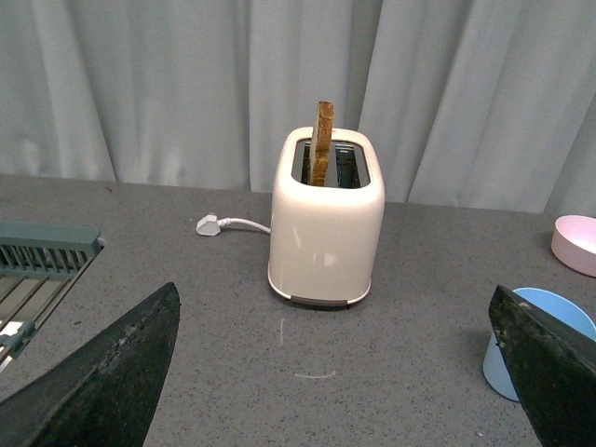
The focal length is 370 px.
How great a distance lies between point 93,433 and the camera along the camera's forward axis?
65 millimetres

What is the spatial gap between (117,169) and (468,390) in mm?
694

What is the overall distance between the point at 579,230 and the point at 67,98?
2.988 feet

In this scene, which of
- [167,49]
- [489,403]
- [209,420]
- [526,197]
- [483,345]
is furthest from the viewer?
[526,197]

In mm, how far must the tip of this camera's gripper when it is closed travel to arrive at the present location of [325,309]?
385

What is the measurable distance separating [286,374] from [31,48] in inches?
25.94

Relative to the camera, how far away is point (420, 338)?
44.5 centimetres

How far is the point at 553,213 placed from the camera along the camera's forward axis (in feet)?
2.36

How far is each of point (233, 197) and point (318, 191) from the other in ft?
1.13

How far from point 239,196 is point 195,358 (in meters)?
0.37

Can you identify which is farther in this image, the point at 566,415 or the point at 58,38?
the point at 58,38

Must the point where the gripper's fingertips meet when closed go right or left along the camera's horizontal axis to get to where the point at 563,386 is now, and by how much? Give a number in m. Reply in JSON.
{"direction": "right", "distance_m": 0.044}

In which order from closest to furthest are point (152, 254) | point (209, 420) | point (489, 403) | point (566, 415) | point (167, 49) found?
point (566, 415), point (209, 420), point (489, 403), point (152, 254), point (167, 49)

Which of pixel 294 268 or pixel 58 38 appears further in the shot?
pixel 58 38

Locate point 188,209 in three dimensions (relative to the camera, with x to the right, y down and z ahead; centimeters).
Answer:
(-19.4, -3.4, 66.4)

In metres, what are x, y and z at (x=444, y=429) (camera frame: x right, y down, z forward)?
(0.141, 0.193, 0.354)

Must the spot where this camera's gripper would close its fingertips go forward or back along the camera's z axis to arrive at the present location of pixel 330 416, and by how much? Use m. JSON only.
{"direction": "forward", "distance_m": 0.258}

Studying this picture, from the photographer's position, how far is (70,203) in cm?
66.8

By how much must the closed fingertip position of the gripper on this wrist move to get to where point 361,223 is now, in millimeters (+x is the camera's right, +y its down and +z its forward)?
(59, -25, 299)

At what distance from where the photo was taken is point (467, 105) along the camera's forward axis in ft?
1.96

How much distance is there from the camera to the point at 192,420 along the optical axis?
349mm

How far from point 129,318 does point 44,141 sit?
786mm

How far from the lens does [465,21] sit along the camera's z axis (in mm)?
542

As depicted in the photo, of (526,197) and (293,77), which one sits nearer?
(293,77)

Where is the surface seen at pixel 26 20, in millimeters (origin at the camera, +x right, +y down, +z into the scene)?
(-430, -332, 586)

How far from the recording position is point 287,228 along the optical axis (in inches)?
16.29

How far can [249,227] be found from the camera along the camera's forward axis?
2.046ft
